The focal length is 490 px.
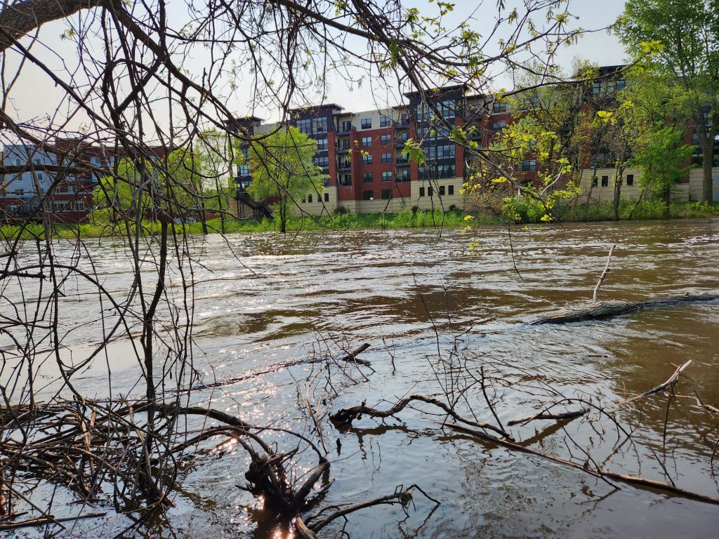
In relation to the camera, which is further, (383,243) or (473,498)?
(383,243)

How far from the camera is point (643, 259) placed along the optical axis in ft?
51.6

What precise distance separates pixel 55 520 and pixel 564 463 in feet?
10.3

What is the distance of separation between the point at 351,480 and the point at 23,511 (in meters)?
2.01

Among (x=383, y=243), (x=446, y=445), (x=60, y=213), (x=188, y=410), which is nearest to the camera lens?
(x=60, y=213)

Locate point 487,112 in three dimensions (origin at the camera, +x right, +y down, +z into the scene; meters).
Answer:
(0.79, -0.97, 3.01)

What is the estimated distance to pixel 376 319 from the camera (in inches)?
331

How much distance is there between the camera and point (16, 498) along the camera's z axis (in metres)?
3.06

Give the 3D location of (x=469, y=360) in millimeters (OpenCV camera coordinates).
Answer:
(1286, 1064, 5699)

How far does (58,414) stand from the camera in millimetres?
4203

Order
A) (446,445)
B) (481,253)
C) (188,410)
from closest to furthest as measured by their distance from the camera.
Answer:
1. (188,410)
2. (446,445)
3. (481,253)

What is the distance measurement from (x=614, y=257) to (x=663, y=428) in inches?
555

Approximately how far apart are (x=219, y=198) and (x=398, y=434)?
2.35m

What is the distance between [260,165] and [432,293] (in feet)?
24.4

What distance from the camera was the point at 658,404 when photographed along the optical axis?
4.36 metres

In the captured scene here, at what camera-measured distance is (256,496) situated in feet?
10.3

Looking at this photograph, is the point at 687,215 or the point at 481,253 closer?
the point at 481,253

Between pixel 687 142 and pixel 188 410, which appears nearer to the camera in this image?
pixel 188 410

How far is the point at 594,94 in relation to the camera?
355 cm

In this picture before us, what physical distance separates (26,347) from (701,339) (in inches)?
287

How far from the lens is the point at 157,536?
110 inches

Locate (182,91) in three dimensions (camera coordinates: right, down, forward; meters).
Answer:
(-1.04, -1.05, 2.87)

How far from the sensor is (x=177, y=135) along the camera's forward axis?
236 centimetres
